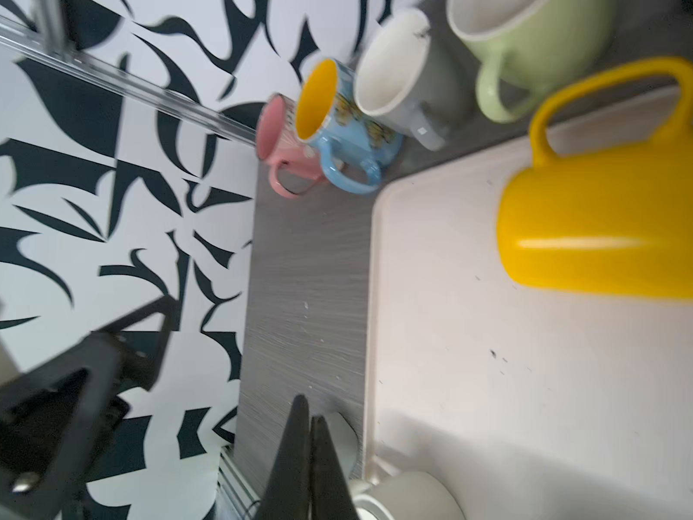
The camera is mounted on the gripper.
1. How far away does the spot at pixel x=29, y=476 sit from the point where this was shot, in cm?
12.3
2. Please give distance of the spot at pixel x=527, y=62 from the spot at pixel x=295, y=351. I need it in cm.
44.4
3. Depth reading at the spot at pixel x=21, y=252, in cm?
45.4
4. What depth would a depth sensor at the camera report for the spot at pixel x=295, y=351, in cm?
49.2
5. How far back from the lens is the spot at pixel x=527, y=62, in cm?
21.5
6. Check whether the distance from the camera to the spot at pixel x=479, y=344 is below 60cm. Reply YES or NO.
YES.
